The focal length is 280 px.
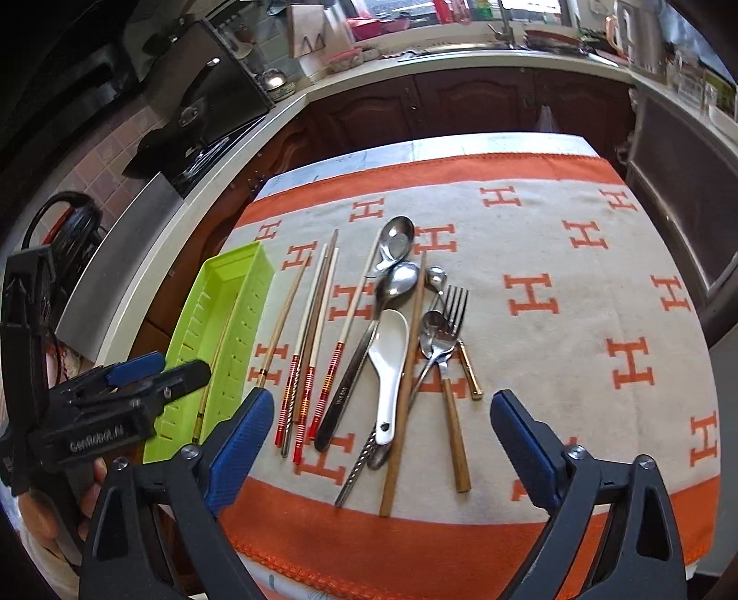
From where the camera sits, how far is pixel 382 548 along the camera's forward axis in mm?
161

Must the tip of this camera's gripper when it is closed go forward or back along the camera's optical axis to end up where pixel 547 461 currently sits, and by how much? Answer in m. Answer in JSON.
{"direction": "back", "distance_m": 0.062}

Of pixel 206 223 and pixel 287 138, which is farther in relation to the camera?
pixel 287 138

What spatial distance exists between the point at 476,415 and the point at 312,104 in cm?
99.9

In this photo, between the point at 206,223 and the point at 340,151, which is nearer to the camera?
the point at 206,223

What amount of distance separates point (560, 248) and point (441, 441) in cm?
22.4

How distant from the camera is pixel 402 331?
24.2 cm

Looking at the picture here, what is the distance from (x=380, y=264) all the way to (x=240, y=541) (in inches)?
12.91

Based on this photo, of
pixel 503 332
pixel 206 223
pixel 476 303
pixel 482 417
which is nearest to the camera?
pixel 482 417

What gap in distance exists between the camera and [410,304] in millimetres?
264

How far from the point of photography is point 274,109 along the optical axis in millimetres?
690

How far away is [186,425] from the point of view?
0.270 m

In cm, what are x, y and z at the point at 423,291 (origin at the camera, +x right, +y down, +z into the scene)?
(3.9, -2.4, 25.9)

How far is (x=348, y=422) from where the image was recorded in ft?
0.740

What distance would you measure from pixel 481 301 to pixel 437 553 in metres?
0.215

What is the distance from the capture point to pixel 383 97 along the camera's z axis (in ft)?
2.261

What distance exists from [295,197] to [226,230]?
188 millimetres

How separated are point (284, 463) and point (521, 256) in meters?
0.302

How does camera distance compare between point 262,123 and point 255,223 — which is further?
point 262,123

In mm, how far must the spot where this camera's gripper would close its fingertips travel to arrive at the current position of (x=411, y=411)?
96

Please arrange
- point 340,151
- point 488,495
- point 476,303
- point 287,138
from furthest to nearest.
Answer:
point 340,151 → point 287,138 → point 476,303 → point 488,495

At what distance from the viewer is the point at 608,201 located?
25.7 cm

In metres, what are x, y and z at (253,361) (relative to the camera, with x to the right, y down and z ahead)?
(-0.143, 0.049, 0.291)

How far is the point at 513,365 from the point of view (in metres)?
0.209

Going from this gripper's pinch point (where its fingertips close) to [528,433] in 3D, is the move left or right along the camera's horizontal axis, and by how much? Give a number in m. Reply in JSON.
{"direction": "right", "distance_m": 0.049}

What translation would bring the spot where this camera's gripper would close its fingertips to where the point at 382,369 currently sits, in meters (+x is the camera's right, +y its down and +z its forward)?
(-0.001, 0.006, 0.104)

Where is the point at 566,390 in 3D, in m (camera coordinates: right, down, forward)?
(0.145, 0.057, 0.183)
